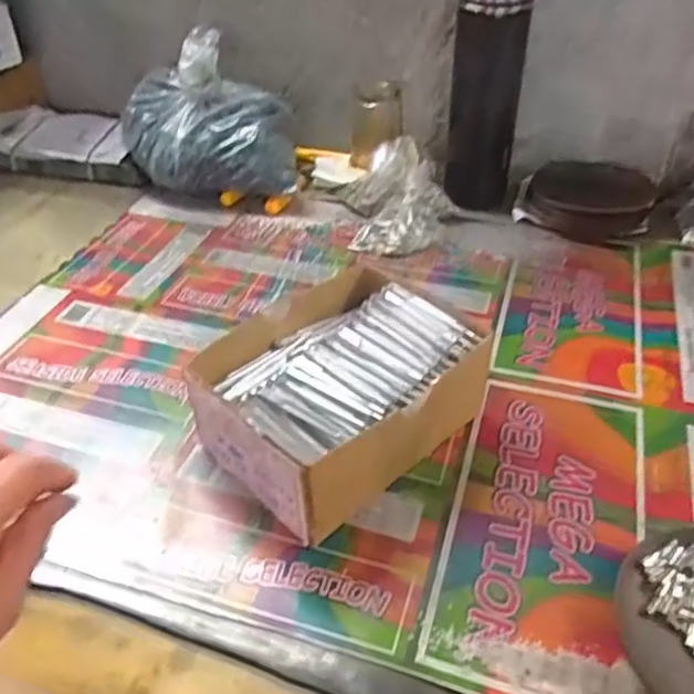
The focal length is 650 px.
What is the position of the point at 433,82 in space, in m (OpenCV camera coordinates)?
(0.092, -0.279, 0.691)

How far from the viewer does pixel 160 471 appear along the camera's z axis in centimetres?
41.7

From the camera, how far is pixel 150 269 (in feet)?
1.95

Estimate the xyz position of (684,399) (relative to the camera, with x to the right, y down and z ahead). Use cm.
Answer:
(23.7, 3.7, 46.0)

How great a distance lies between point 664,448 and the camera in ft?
1.40

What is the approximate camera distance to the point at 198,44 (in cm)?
63.9

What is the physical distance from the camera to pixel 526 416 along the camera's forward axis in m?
0.45

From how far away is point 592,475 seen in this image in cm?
41.0

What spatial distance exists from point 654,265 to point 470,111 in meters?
0.22

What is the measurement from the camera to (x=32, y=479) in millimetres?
263

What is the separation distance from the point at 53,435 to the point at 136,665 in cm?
17.9

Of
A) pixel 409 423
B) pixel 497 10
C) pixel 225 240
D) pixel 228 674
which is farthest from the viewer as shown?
pixel 225 240

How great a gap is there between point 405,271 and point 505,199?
0.17 m

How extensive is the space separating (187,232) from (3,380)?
230mm

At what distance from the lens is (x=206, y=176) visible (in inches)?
26.45

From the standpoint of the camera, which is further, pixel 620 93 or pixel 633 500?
pixel 620 93

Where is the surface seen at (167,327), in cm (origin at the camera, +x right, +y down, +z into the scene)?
(-14.6, -1.6, 53.1)

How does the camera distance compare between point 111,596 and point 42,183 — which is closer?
point 111,596

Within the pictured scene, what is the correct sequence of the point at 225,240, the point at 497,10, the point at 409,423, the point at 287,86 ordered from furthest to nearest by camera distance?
the point at 287,86 → the point at 225,240 → the point at 497,10 → the point at 409,423

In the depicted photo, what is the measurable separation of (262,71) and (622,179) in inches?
15.92

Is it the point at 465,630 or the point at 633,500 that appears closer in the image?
the point at 465,630

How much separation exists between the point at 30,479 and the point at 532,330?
0.38 m

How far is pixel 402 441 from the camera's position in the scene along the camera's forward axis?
0.39m
